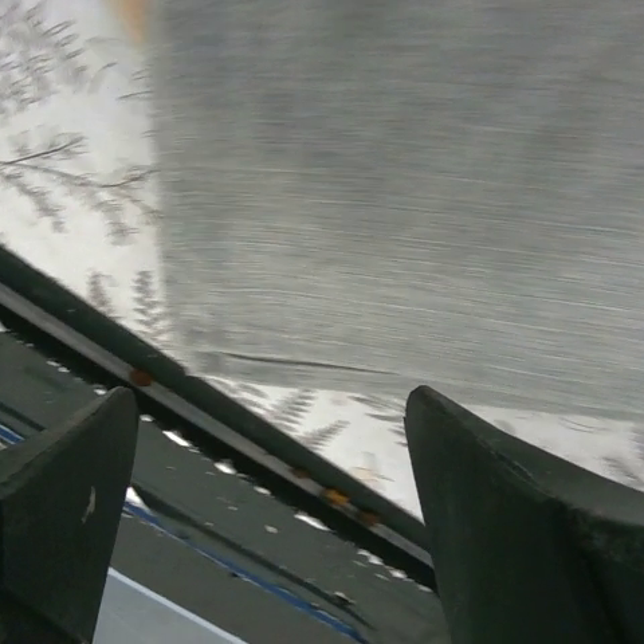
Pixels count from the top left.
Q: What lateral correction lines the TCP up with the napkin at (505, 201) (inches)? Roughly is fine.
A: right by 3
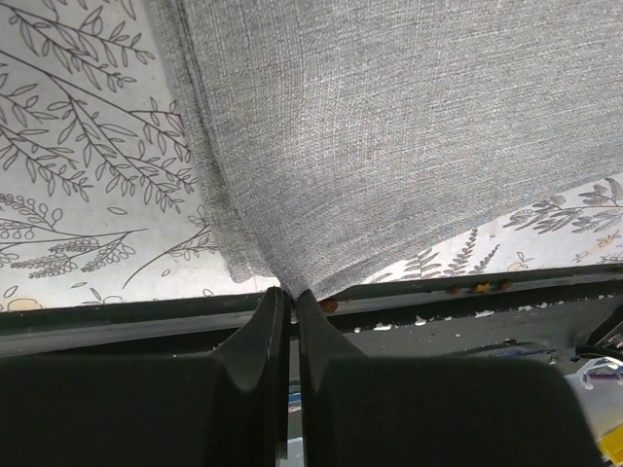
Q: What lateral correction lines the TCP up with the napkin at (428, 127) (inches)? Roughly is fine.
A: right by 2
